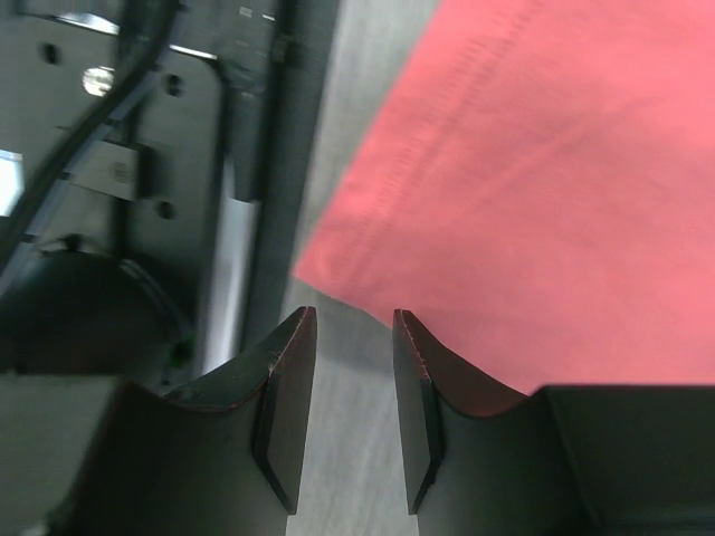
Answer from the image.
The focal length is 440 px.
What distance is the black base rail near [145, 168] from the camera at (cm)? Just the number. 15
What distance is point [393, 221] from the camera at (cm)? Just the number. 15
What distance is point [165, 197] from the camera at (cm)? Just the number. 15
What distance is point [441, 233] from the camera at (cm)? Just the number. 15
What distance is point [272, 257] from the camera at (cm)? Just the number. 16
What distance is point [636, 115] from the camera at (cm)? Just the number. 13
